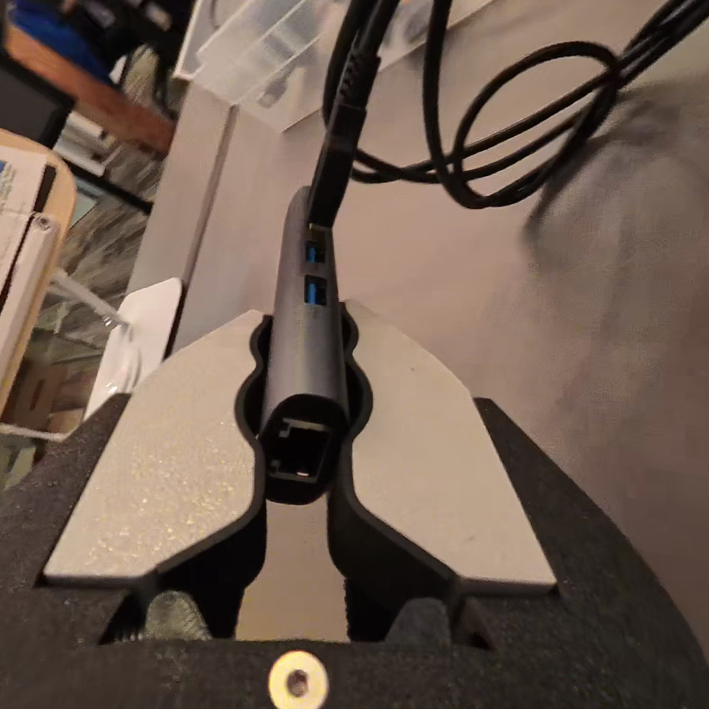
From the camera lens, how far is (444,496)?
7.7 cm

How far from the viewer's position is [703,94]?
20.4 cm

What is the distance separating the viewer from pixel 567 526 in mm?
75

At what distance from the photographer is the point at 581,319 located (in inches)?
8.18

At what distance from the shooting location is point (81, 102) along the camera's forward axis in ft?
8.39

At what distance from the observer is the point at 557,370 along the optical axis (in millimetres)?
208

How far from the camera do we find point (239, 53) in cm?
34.2

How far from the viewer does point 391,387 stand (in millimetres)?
99

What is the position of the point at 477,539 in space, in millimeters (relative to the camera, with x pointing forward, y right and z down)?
(71, 17, 26)

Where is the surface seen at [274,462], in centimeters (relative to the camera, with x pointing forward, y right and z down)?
(8.9, -1.5, 2.0)

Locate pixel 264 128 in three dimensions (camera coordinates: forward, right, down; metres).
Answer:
(0.465, -0.091, -0.222)

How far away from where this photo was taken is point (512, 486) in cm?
8.0
